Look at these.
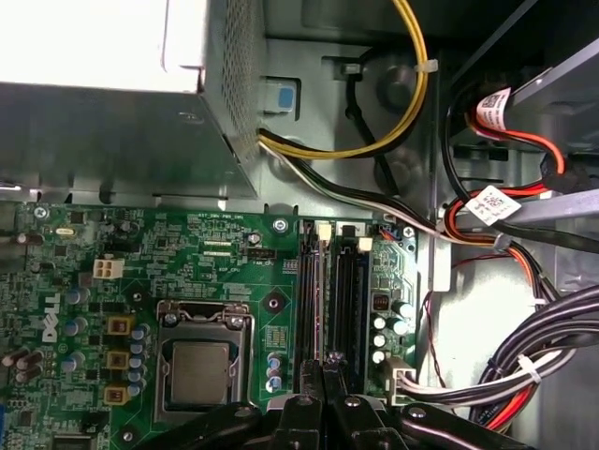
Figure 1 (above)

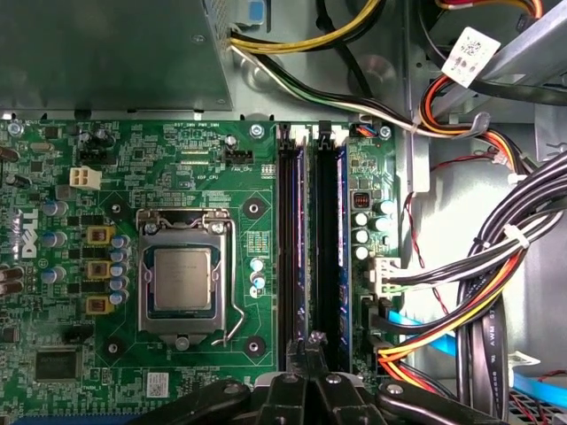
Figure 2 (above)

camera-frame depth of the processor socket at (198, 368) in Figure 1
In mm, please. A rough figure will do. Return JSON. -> {"result_mm": 198}
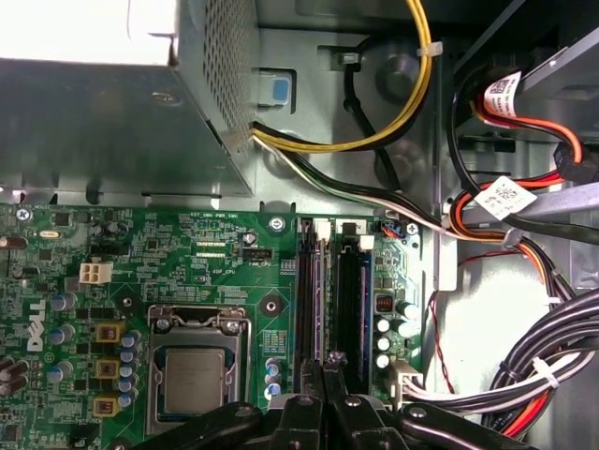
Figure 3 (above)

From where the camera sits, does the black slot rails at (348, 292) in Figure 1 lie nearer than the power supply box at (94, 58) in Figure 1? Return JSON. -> {"result": false}
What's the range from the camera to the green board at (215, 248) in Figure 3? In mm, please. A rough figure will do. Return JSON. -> {"result_mm": 196}
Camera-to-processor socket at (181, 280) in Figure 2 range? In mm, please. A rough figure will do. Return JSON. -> {"result_mm": 185}
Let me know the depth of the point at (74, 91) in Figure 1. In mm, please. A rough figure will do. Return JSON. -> {"result_mm": 70}
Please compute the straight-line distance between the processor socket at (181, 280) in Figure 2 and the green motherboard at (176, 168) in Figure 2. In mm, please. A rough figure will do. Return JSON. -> {"result_mm": 61}
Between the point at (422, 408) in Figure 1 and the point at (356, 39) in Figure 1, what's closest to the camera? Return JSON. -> {"result": "point at (422, 408) in Figure 1"}
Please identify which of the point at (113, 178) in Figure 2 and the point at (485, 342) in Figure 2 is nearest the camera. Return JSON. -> {"result": "point at (485, 342) in Figure 2"}
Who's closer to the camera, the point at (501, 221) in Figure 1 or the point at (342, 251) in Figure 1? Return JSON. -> {"result": "point at (501, 221) in Figure 1"}
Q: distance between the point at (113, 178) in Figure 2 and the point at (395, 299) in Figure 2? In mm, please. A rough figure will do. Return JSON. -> {"result_mm": 171}
